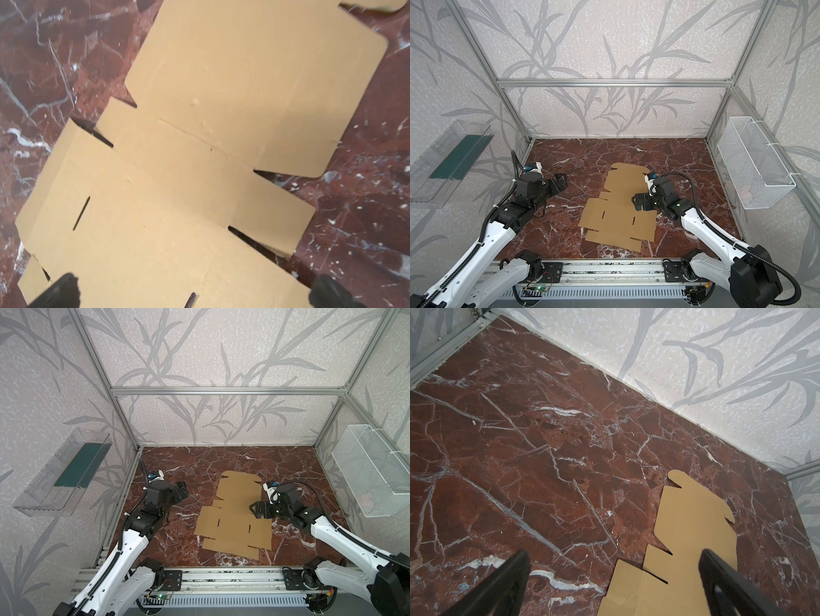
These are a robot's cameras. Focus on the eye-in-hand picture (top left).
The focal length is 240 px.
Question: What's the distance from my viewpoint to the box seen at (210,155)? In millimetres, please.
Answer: 225 mm.

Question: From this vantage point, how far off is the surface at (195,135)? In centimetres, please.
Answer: 23.5 cm.

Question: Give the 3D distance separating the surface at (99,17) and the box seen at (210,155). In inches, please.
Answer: 10.3 in.

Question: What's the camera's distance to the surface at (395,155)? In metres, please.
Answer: 0.179 m.

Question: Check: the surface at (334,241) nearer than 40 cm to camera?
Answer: Yes.

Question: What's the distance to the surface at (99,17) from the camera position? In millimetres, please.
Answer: 327 mm.

